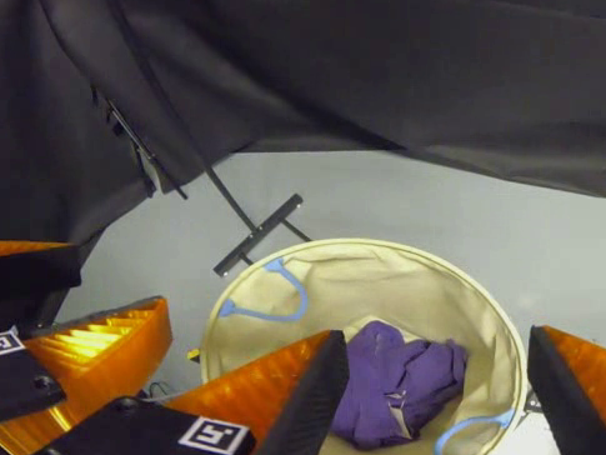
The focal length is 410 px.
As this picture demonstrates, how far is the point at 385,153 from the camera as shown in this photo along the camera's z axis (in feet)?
3.698

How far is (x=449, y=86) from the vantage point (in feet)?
2.351

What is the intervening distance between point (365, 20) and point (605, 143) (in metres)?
0.664

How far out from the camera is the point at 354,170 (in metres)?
1.144

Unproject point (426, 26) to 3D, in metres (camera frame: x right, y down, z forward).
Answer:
(0.205, -0.408, 0.607)

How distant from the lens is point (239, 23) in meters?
0.744

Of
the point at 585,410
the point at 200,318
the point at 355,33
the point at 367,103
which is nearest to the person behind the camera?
the point at 585,410

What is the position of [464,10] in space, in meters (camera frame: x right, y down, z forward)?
(0.257, -0.421, 0.548)

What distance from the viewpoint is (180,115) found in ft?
3.598

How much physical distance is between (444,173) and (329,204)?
338 millimetres

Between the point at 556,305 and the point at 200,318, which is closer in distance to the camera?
the point at 556,305

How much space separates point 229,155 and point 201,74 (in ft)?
1.385

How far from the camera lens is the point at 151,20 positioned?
813mm

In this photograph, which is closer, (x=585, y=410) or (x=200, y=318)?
(x=585, y=410)

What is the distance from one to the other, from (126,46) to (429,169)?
0.926m

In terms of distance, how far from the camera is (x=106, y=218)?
1.444m

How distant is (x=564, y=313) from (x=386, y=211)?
0.552 metres

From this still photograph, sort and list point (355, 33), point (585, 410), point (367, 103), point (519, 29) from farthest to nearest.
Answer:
1. point (367, 103)
2. point (355, 33)
3. point (519, 29)
4. point (585, 410)

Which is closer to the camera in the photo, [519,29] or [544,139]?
[519,29]

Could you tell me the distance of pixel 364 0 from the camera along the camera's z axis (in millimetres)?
601

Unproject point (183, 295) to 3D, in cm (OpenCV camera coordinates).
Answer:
(-37.6, 24.1, 117.8)

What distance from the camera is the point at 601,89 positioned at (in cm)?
58.0

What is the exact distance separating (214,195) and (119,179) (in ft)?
1.355
